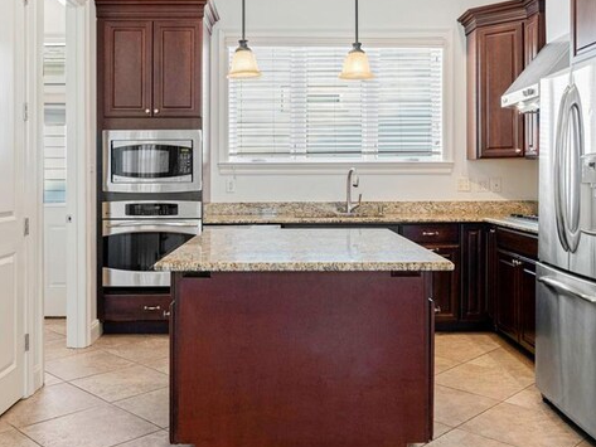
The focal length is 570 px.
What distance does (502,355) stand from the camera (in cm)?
392

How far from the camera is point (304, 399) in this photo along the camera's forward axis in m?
2.25

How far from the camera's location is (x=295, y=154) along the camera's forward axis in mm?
4965

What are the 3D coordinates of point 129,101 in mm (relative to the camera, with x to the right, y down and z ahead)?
(-1264, -915, 4224)

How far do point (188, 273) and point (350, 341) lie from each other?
69 cm

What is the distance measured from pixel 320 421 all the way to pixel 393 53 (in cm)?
356

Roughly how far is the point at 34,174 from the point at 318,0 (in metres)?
2.90

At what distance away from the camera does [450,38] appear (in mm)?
4875

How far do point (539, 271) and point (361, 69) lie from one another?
1.42 metres

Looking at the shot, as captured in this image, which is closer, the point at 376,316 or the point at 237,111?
the point at 376,316

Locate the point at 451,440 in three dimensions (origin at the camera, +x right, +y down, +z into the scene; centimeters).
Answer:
(69, 97, 262)

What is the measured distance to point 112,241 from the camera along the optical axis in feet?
13.8

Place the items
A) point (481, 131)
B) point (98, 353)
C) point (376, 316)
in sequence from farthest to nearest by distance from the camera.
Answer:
point (481, 131), point (98, 353), point (376, 316)

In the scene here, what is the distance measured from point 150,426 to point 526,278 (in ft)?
8.14

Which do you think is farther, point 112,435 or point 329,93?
point 329,93

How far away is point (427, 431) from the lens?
2.29 meters

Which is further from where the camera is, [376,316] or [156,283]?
[156,283]

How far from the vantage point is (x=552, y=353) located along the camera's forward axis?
2.90 metres

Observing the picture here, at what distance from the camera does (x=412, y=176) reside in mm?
4964

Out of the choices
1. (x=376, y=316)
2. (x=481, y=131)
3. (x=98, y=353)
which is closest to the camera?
(x=376, y=316)

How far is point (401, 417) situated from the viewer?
7.47ft

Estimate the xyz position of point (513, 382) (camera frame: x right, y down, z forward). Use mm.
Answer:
(1252, 923, 3409)

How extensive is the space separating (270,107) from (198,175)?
1.08m
